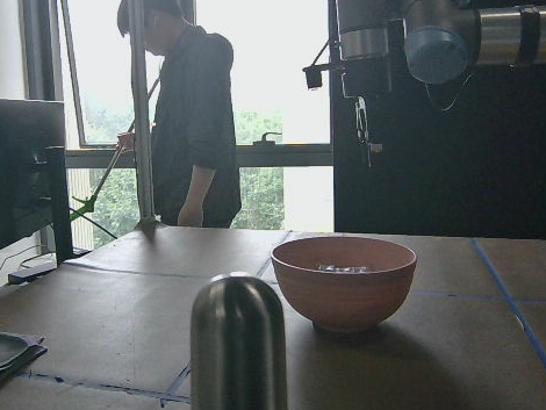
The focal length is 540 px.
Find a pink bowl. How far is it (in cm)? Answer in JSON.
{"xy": [345, 281], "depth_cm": 66.6}
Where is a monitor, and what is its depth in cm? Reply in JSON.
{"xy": [9, 141], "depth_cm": 119.1}
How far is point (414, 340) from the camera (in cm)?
69.2
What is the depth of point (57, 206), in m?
1.278
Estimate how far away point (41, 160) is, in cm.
134.1
